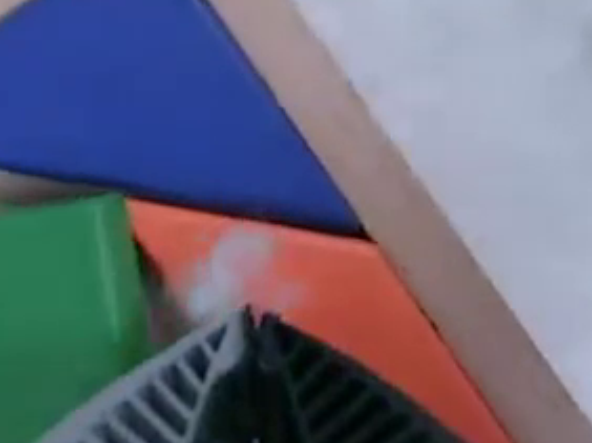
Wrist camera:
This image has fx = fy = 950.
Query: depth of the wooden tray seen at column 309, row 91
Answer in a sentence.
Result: From the viewpoint of this photo, the wooden tray seen at column 309, row 91 is 12.1 centimetres away.
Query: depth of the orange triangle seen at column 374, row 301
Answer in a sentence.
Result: From the viewpoint of this photo, the orange triangle seen at column 374, row 301 is 12.2 centimetres away.
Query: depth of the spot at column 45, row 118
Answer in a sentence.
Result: From the viewpoint of this photo, the spot at column 45, row 118 is 12.0 centimetres away.
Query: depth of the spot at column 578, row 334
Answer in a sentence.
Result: From the viewpoint of this photo, the spot at column 578, row 334 is 13.2 centimetres away.
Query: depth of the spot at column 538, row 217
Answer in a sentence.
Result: From the viewpoint of this photo, the spot at column 538, row 217 is 13.1 centimetres away.
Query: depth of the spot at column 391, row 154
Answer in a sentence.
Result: From the viewpoint of this photo, the spot at column 391, row 154 is 12.2 centimetres away.
